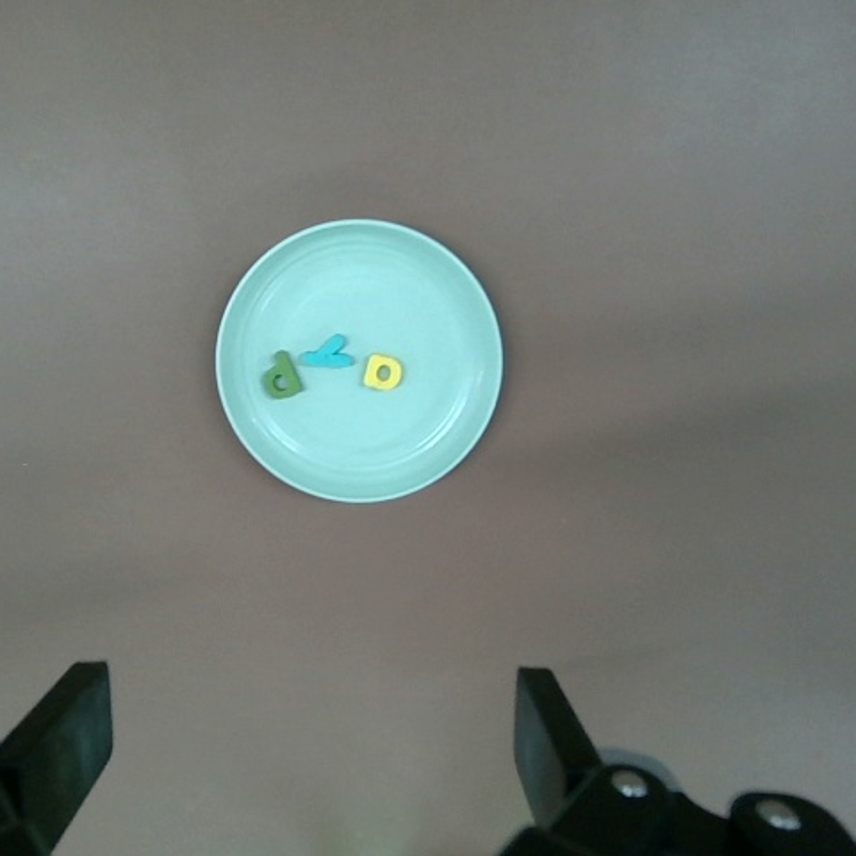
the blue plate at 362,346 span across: 20 cm
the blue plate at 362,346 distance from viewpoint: 50 cm
